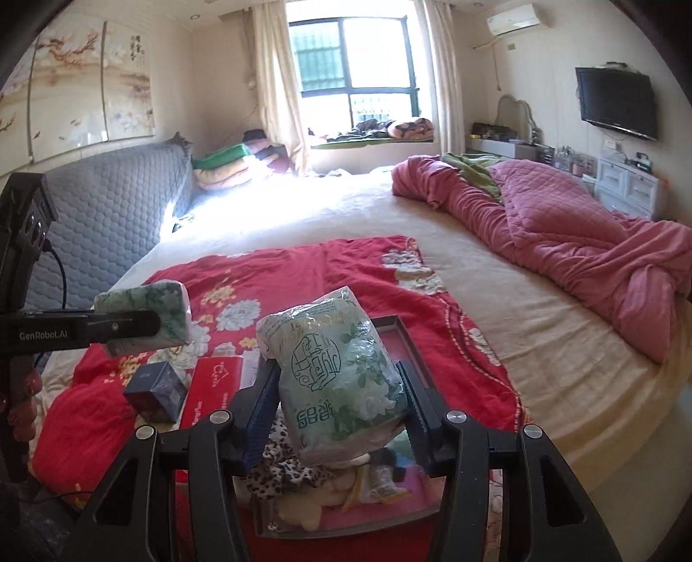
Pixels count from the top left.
The z-distance from the camera to the surface at (492, 164) is 38 inches.
Along the camera's viewing axis, the surface at (548, 162) is 66 inches out.
From the lens, the surface at (163, 358) is about 17 inches away.
From the lens, the surface at (271, 283) is about 24 inches away.
